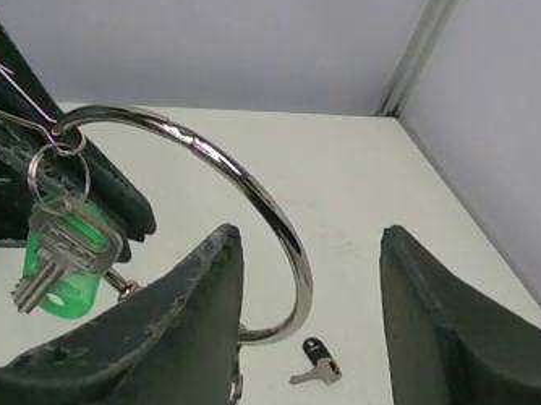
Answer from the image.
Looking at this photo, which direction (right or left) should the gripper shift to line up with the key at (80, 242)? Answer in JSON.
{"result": "left"}
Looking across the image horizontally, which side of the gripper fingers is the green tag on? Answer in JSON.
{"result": "left"}
